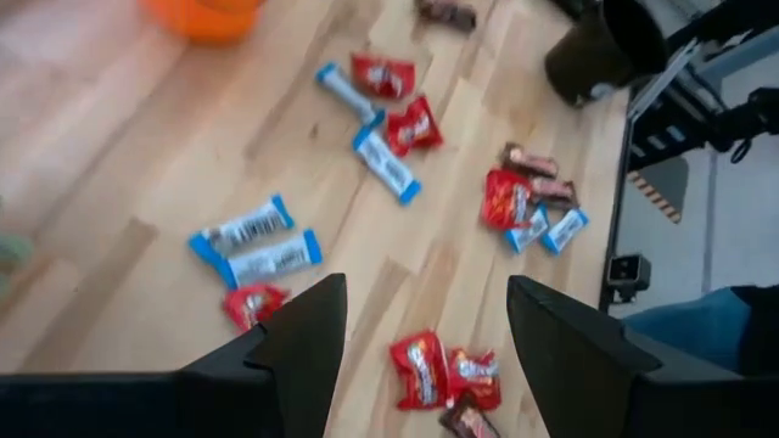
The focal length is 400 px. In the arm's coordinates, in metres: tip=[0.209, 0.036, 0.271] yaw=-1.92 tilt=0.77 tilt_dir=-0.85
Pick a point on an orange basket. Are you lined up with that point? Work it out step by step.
Orange basket: pixel (212, 22)
Spot straight below the gripper: (273, 331)
Offset right in the picture: about -0.085 m
Offset up in the picture: about 0.267 m
Picture right, in the arm's axes = (cos(yaw), sin(yaw)) = (cos(-1.92), sin(-1.92)) = (-0.342, -0.940)
Picture up, in the arm's axes = (-sin(yaw), cos(yaw)) = (0.940, -0.342)
Move = offset right * picture right + offset up * picture up = -0.085 * (-0.342, -0.940) + 0.267 * (0.940, -0.342) = (0.280, -0.011) m
Target = tip + move = (0.209, 0.036) + (0.280, -0.011) = (0.489, 0.025) m
Distance to move = sqrt(0.280^2 + (-0.011)^2) = 0.280 m
Lined up (within 0.02 m)? 0.280 >= 0.02, so no
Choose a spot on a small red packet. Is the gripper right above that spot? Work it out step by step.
Small red packet: pixel (412, 127)
Spot straight below the gripper: (273, 331)
Offset right in the picture: about 0.134 m
Offset up in the picture: about 0.231 m
Picture right, in the arm's axes = (cos(yaw), sin(yaw)) = (cos(-1.92), sin(-1.92)) = (-0.342, -0.940)
Picture up, in the arm's axes = (-sin(yaw), cos(yaw)) = (0.940, -0.342)
Move = offset right * picture right + offset up * picture up = 0.134 * (-0.342, -0.940) + 0.231 * (0.940, -0.342) = (0.171, -0.205) m
Target = tip + move = (0.209, 0.036) + (0.171, -0.205) = (0.380, -0.169) m
Distance to move = sqrt(0.171^2 + (-0.205)^2) = 0.267 m
Lined up (within 0.02 m)? 0.267 >= 0.02, so no
